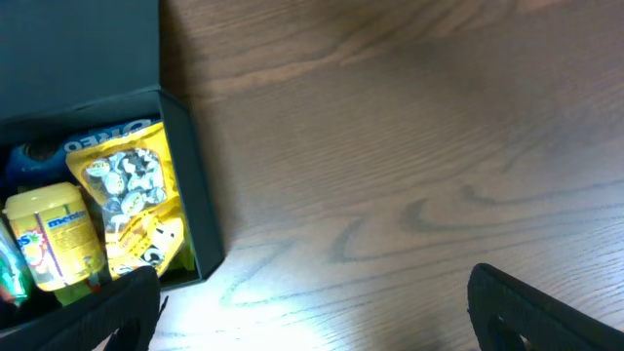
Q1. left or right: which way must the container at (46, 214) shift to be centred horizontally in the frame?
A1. Right.

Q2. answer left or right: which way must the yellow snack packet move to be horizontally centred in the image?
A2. Right.

